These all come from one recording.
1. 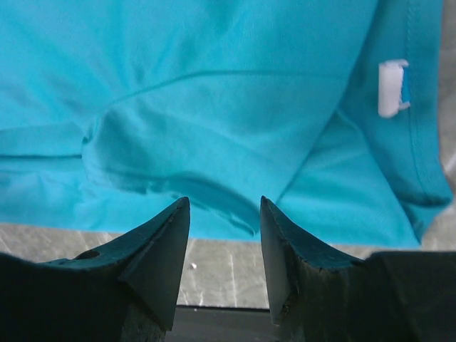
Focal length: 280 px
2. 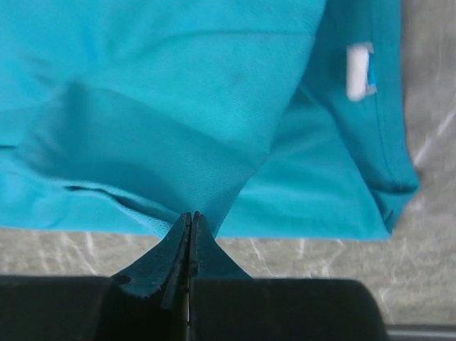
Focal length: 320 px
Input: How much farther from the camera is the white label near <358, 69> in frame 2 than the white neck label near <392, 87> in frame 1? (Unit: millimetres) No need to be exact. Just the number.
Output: 28
